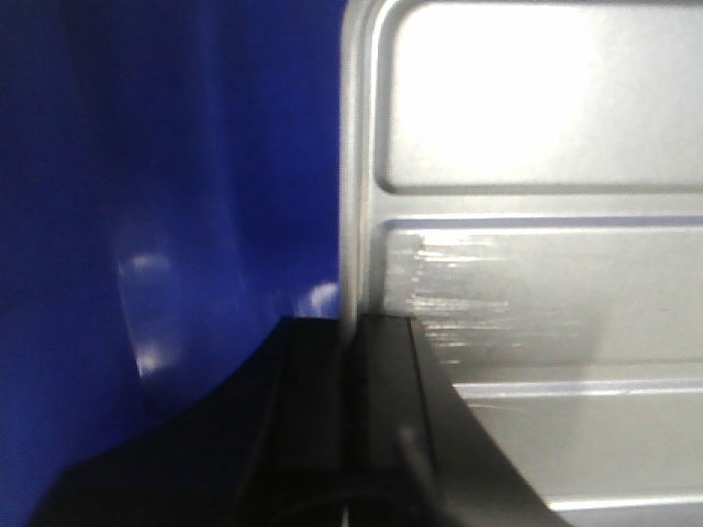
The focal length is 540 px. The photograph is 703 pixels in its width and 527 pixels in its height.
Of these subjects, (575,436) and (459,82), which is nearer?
(459,82)

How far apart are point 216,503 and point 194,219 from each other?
0.798 ft

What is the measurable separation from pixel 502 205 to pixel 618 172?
0.024 m

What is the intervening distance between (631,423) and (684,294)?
0.036m

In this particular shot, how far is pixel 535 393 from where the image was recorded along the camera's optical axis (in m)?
0.132

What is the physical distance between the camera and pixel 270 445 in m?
0.071

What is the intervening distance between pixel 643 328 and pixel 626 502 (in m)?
0.053

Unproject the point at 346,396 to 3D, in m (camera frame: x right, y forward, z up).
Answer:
(0.001, 0.088, -0.025)

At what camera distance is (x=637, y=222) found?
0.115 metres

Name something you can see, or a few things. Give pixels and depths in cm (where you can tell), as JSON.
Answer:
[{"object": "blue box", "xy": [165, 221]}, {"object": "silver tray", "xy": [549, 286], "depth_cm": 12.0}]

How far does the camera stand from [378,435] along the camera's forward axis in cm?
7.5

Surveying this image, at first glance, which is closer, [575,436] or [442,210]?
[442,210]

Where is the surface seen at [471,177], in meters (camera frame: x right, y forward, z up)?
(0.026, 0.108, 0.012)

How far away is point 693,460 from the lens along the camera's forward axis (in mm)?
142

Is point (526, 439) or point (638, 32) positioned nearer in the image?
point (638, 32)

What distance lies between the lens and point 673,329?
12.8 centimetres

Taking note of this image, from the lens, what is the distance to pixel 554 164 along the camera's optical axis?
0.108 m

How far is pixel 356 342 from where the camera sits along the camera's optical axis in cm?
10.3
